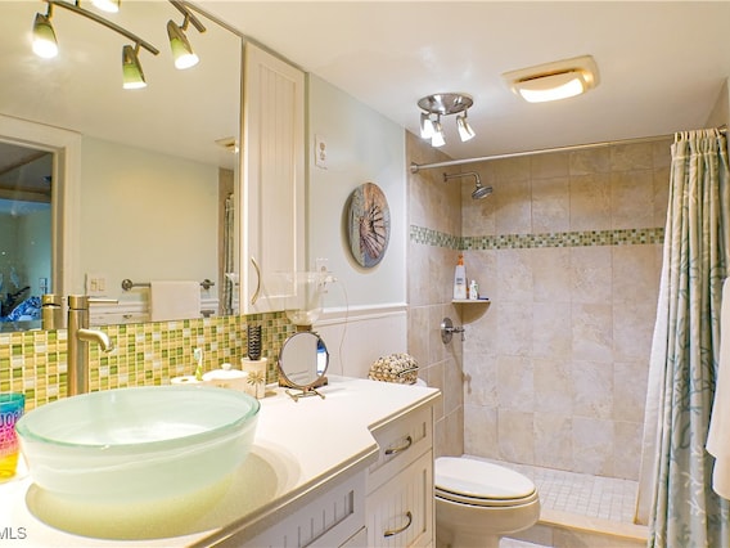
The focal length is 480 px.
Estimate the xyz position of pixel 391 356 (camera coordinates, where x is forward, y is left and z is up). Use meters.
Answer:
(2.26, -0.12, -0.39)

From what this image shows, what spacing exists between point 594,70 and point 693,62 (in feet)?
1.21

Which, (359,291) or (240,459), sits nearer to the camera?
(240,459)

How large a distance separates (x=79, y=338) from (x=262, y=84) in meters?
1.11

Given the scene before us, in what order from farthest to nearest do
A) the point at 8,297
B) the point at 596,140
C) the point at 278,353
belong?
the point at 596,140
the point at 278,353
the point at 8,297

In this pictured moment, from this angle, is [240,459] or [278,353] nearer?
[240,459]

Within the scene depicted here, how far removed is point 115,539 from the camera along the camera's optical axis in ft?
2.24

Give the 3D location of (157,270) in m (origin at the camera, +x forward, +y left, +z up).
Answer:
(1.40, 0.62, 0.01)

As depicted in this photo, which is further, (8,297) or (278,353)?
(278,353)

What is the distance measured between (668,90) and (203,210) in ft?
7.01

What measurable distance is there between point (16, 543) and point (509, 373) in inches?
124

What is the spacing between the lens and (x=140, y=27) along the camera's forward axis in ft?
4.40

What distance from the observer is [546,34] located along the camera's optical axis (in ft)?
5.55

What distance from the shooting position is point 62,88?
1186mm

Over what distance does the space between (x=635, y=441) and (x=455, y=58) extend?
8.64 ft

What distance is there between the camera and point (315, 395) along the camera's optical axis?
1.59 m

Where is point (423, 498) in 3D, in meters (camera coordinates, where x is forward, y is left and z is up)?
(1.63, -0.20, -0.76)

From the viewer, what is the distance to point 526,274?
3.37 m

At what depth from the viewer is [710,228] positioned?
79.7 inches

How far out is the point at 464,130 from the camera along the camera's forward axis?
2.30m

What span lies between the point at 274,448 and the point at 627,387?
9.09 feet

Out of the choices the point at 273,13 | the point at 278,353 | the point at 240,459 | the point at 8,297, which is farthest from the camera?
the point at 278,353

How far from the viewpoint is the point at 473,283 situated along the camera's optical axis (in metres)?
3.35
